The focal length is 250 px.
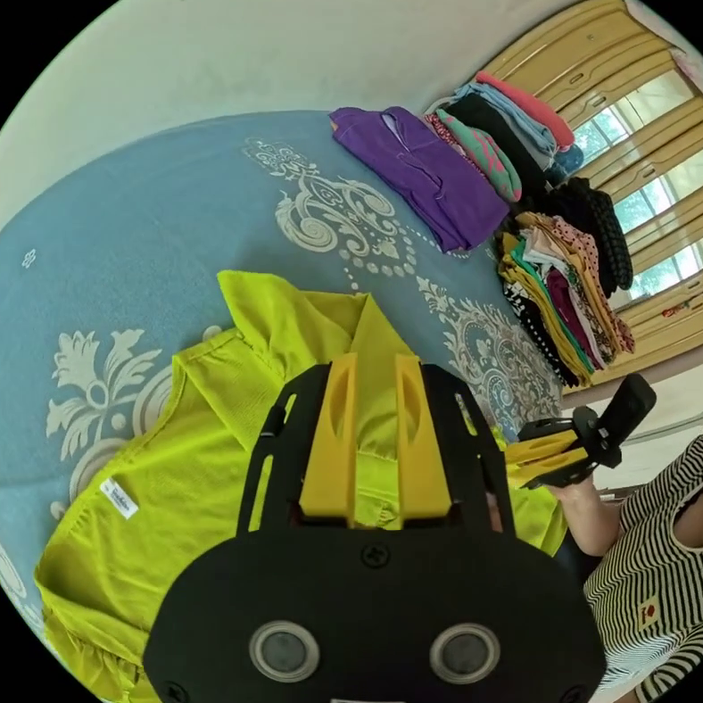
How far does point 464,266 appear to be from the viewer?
1.600 ft

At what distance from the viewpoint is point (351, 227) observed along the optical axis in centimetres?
36.6

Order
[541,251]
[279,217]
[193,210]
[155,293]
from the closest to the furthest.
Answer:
[155,293]
[193,210]
[279,217]
[541,251]

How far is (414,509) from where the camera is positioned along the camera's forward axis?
0.190 feet

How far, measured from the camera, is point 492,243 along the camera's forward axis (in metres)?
0.63

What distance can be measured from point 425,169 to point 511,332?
408mm

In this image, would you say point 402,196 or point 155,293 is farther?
point 402,196

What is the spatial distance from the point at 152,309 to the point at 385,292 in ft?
0.95

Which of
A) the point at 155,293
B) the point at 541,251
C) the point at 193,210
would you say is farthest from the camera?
the point at 541,251

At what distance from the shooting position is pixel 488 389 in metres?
0.38

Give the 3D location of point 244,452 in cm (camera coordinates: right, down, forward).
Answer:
(-9.5, 8.7, 19.9)

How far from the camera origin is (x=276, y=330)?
0.21 m

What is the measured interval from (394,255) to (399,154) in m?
0.28

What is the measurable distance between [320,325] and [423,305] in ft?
0.65

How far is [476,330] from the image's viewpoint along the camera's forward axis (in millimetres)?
418

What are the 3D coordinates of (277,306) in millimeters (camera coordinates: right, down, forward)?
(-65, -39, 212)

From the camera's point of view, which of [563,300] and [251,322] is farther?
[563,300]

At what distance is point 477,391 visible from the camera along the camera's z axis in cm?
36.4

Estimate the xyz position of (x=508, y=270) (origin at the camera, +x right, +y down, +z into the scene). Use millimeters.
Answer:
(366, -198, 505)

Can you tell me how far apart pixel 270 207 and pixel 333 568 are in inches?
14.95

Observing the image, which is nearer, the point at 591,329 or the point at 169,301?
the point at 169,301

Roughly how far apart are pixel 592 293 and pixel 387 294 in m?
0.48

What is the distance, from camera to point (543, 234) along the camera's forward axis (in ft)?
1.58
